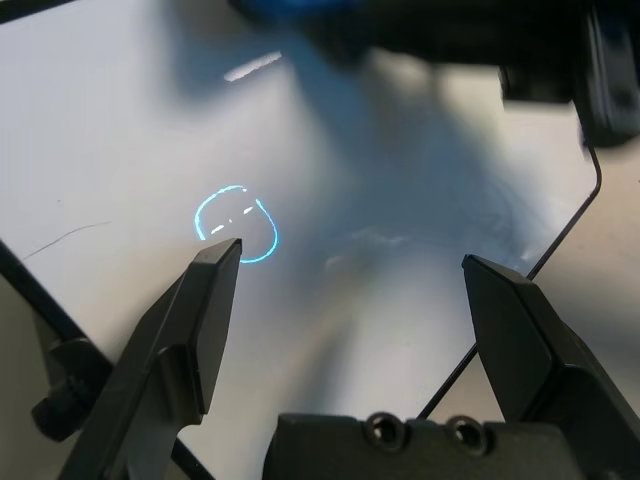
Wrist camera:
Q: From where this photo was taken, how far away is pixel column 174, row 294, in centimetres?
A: The camera is 8.6 cm from pixel column 174, row 294.
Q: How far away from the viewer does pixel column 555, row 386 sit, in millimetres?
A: Roughly 80 mm from the viewpoint.
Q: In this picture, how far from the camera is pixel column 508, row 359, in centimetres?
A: Its depth is about 9.6 cm.
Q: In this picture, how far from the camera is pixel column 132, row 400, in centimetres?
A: Maybe 6.2 cm.
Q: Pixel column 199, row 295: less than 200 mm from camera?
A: Yes
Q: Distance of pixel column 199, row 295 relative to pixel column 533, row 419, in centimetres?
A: Just about 7.8 cm.
